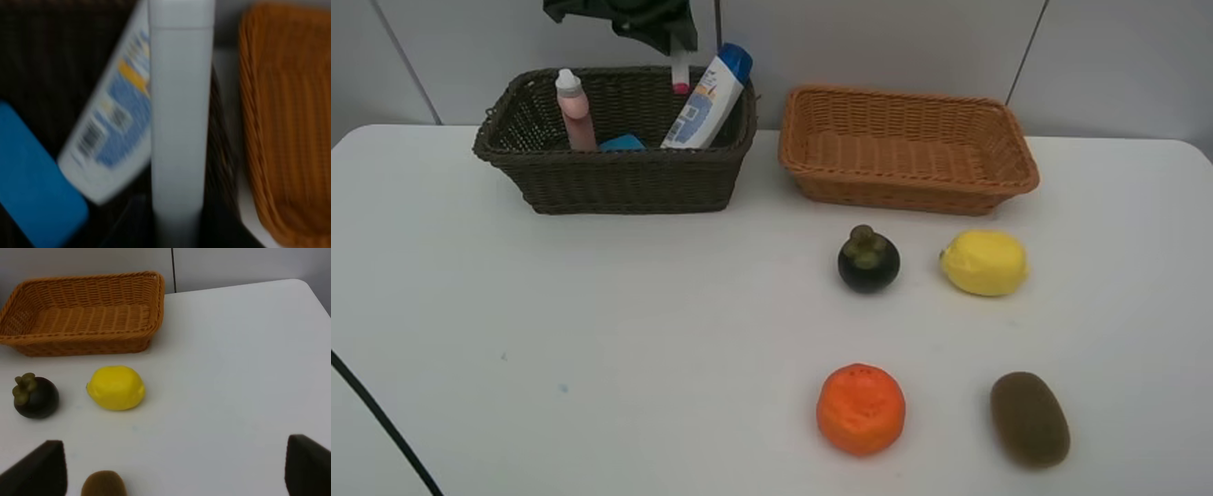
Operator: I'm trying to tell which is farther from the camera, the spot at pixel column 69, row 19 or the white pen at column 181, row 107.
Robot: Farther: the spot at pixel column 69, row 19
Operator: I'm trying to tell which is farther from the camera, the spot at pixel column 135, row 218 or the spot at pixel column 52, row 44.
Robot: Farther: the spot at pixel column 52, row 44
Operator: I'm trying to tell which is farther from the camera, the spot at pixel column 176, row 62 or the spot at pixel column 115, row 43.
Robot: Farther: the spot at pixel column 115, row 43
Operator: Estimate how far from the lens the spot at pixel column 249, row 71 is.
Robot: I'd estimate 0.295 meters.
Operator: If you measured straight from the spot at pixel column 115, row 43 to the white pen at column 181, row 107 with a ruler, what would you get?
Robot: It comes to 0.246 meters.
Operator: The spot at pixel column 106, row 7 is how far from the camera?
Robot: Somewhere near 0.321 meters.
Operator: how far apart the spot at pixel column 249, row 71 and the spot at pixel column 69, row 19
Robot: They're about 0.165 meters apart.
